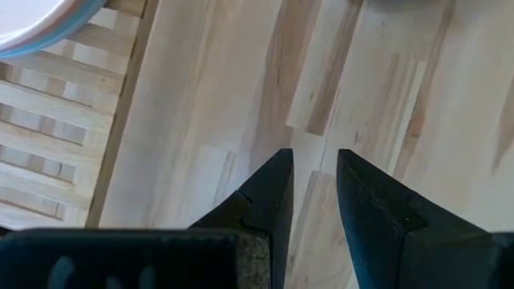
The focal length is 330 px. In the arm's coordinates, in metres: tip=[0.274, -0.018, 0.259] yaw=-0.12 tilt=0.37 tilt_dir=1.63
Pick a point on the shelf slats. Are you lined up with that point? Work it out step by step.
Shelf slats: pixel (28, 134)
Spot straight below the gripper: (315, 127)
Offset right in the image ≈ -0.196 m
Offset up in the image ≈ 0.003 m
Image right, in the arm's axes = (cos(yaw), sin(yaw)) = (cos(-0.12), sin(-0.12)) = (0.993, -0.120)
Image up, in the arm's axes = (-sin(yaw), cos(yaw)) = (0.120, 0.993)
Move = offset right × image right + offset up × image up = -0.196 × (0.993, -0.120) + 0.003 × (0.120, 0.993) = (-0.194, 0.026) m
Target = tip + move = (0.274, -0.018) + (-0.194, 0.026) = (0.080, 0.008) m
Length of the move = √((-0.194)² + 0.026²) = 0.196 m
Lined up (within 0.02 m)? 0.196 ≥ 0.02, so no
